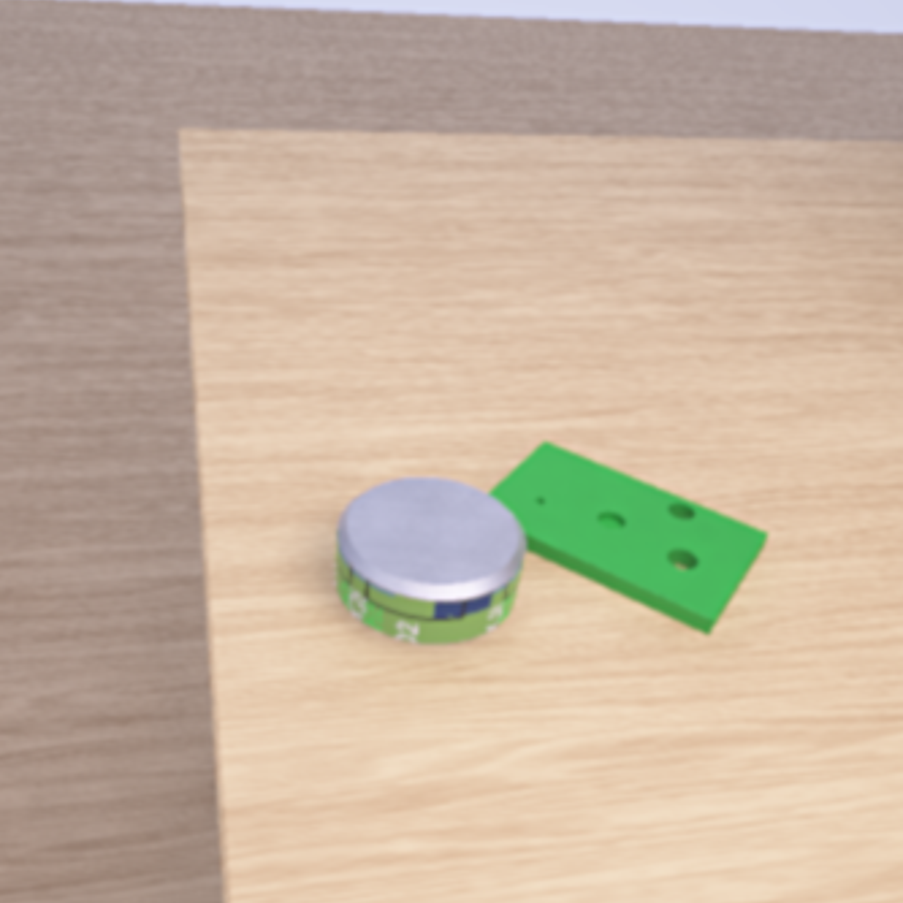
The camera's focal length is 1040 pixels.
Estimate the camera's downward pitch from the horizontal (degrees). 34
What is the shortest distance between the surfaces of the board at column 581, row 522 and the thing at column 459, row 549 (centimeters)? 1.1
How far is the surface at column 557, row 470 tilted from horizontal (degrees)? 0
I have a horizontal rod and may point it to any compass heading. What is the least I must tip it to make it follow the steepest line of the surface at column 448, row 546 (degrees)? 0
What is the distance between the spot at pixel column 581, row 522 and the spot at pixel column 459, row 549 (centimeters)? 9.1
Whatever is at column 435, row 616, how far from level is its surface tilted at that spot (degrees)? 90
